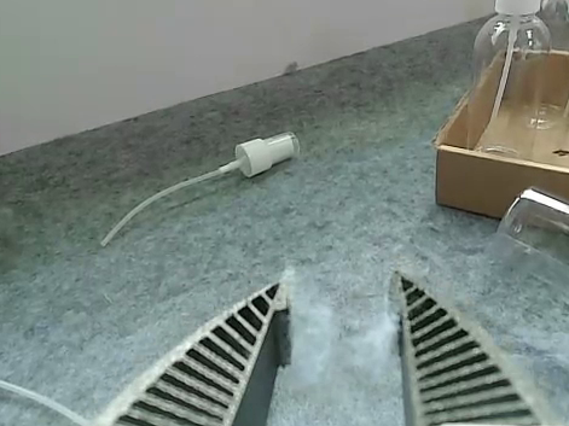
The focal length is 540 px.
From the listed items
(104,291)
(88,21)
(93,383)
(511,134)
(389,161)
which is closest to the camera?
(93,383)

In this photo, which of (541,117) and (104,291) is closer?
(104,291)

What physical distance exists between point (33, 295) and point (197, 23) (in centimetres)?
25.2

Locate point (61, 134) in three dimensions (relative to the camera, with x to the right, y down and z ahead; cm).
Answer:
(-18.1, -6.4, 45.3)

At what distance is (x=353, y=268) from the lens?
0.294 metres

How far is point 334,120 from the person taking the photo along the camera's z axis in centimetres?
42.5

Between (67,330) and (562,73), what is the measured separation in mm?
349

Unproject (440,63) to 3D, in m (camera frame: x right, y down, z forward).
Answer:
(0.140, -0.134, 0.483)

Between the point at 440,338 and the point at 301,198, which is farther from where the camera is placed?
the point at 301,198

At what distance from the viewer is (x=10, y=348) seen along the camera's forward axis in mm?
280

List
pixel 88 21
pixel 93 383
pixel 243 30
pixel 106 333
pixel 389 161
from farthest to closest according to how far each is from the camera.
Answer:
pixel 243 30, pixel 88 21, pixel 389 161, pixel 106 333, pixel 93 383

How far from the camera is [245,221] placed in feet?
1.107

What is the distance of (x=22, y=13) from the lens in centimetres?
39.7

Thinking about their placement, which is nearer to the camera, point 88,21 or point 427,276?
point 427,276

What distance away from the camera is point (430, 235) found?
30.6cm

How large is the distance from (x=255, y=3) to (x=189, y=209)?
0.673 ft

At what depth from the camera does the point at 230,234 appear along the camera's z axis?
329 mm

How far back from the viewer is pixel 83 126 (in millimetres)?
457

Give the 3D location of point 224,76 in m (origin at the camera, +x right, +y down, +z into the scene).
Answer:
(-0.053, -0.120, 0.483)

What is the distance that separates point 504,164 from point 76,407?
9.46 inches

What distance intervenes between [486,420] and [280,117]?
0.368 metres

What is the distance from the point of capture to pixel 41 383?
0.261m

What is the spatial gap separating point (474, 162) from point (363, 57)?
24.8 cm
